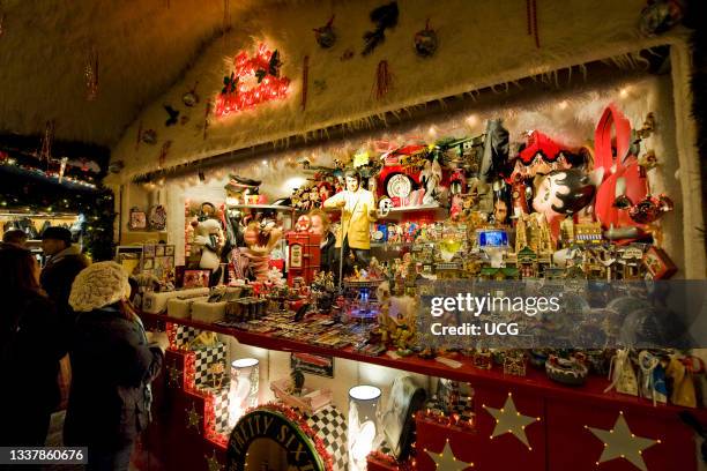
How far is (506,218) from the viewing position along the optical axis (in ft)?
9.27

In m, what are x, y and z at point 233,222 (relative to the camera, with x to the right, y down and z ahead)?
(-1.57, -0.17, 4.29)

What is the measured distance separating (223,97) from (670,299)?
3.01 m

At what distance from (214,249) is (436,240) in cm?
230

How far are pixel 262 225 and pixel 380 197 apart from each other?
4.49 ft

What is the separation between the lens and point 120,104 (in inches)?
131

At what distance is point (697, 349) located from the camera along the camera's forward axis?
104cm

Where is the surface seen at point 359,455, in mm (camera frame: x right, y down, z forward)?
(32, 1109, 1643)

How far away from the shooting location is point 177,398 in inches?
90.1

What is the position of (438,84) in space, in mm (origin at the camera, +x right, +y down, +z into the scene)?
(429, -761, 1645)

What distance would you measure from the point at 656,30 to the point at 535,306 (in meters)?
1.06

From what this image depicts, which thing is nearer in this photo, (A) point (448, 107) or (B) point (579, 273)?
(B) point (579, 273)

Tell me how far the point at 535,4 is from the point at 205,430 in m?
2.96

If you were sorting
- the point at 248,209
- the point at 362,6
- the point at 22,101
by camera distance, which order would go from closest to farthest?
the point at 362,6 → the point at 22,101 → the point at 248,209

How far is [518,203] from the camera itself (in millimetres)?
2684

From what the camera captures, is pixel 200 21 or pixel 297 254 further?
pixel 297 254

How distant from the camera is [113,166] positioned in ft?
11.6

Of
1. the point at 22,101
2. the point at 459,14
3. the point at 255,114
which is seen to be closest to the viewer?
the point at 459,14

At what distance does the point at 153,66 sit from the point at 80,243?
2.28 metres

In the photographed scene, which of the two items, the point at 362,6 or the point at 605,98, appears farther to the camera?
the point at 362,6

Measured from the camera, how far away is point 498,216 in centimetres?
281

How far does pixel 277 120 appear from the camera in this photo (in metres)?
2.27

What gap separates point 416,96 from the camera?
1.71 m
